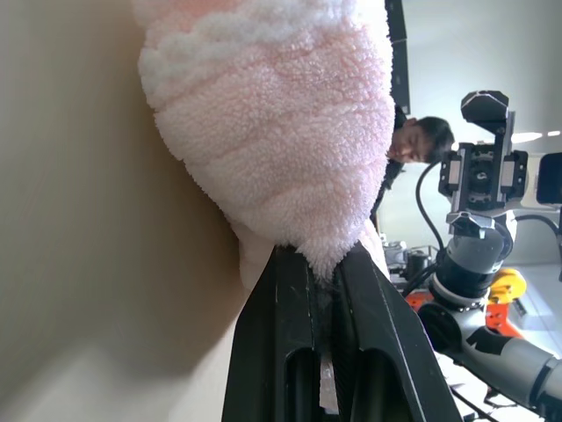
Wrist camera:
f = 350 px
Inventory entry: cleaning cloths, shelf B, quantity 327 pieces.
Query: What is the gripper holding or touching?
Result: The gripper is pinching a fluffy pale pink cloth with a white band.
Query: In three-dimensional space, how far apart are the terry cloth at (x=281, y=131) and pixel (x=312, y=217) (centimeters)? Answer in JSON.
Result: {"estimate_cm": 1.8}
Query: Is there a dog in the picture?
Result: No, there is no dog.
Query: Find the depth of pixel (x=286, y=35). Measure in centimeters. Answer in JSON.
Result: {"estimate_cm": 6.1}
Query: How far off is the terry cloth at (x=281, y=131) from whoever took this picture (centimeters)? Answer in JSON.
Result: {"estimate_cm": 6.6}
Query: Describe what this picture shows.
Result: A black gripper holds a soft pink cloth beside a pale surface, with another robot arm and a dark-haired person in the background.
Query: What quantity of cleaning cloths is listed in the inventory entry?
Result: 327 pieces
